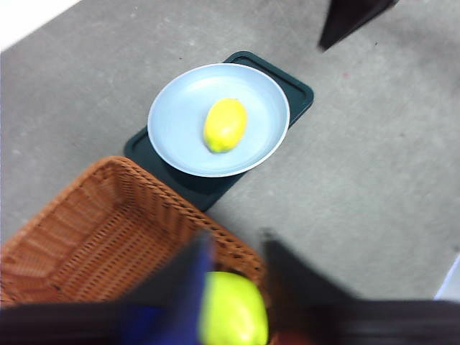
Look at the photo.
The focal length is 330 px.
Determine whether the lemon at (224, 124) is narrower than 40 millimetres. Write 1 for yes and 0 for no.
0
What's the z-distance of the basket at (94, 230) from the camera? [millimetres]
Somewhere near 416 millimetres.
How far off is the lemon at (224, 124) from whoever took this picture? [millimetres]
It's 426 millimetres away.
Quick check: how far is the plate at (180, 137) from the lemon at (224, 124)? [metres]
Around 0.086 metres, point to point.
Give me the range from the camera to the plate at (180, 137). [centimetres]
Roughly 48.0 centimetres from the viewpoint.
